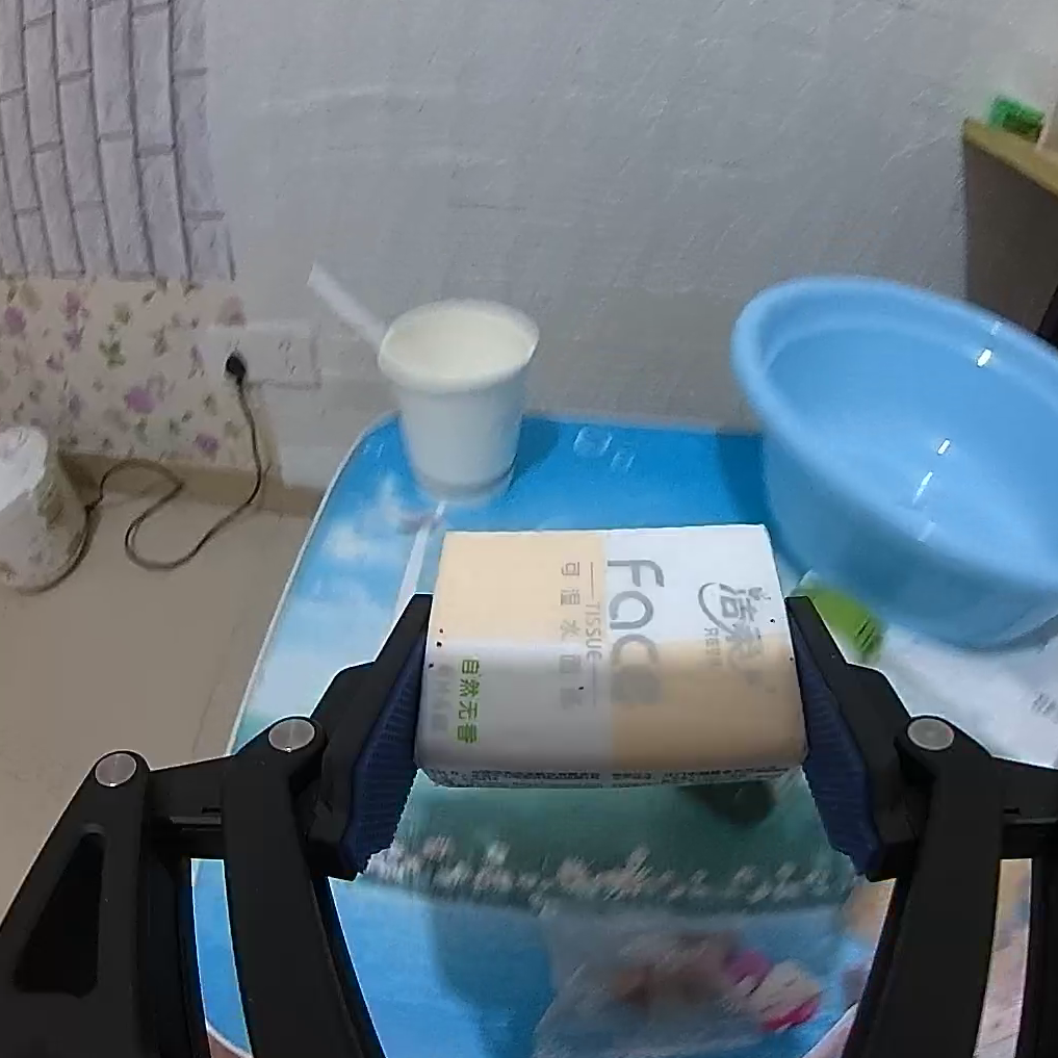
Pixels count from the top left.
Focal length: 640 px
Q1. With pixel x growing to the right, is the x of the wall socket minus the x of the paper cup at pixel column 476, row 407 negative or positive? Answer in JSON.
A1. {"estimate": "negative"}

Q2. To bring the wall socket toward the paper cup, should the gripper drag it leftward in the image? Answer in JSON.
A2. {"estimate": "no"}

